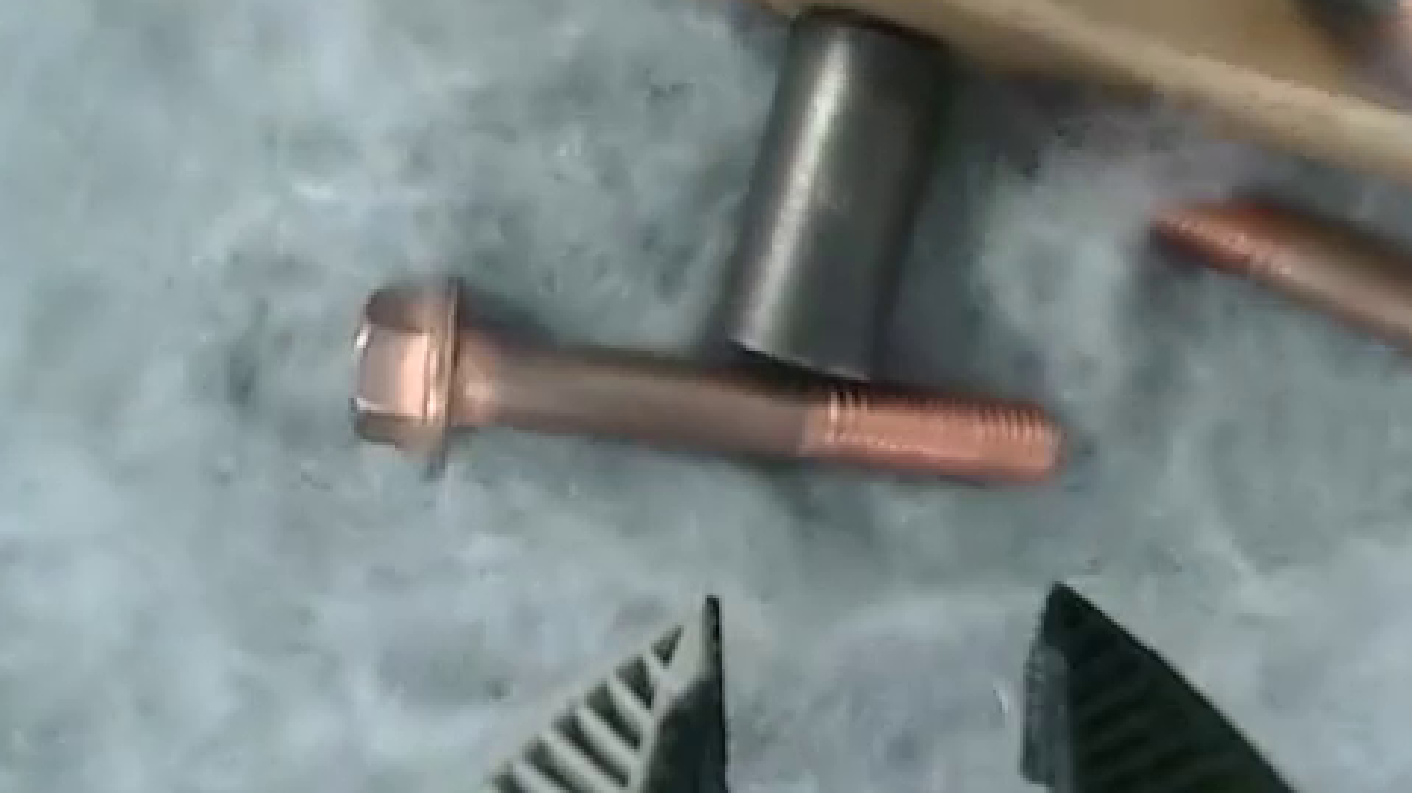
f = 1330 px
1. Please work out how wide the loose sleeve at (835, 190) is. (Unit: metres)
I'd estimate 0.017 metres.
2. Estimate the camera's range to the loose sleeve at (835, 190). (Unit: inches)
About 5.1 inches from the camera.
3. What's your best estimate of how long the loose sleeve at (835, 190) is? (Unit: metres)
About 0.034 metres, I think.
